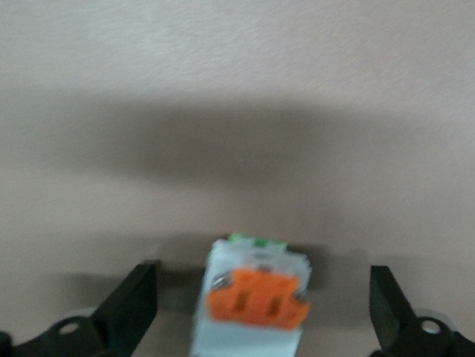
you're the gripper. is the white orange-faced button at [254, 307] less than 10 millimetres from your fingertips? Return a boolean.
false
